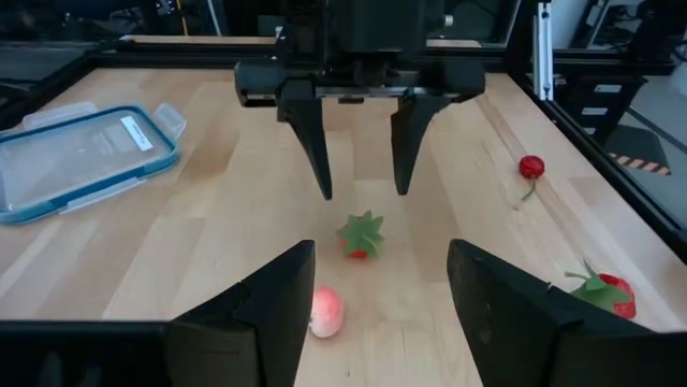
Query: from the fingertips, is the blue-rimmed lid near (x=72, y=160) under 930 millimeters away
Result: yes
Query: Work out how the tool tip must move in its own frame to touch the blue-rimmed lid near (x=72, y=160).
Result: left by 310 millimeters, down by 35 millimeters, forward by 268 millimeters
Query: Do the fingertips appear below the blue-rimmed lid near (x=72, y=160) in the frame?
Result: yes
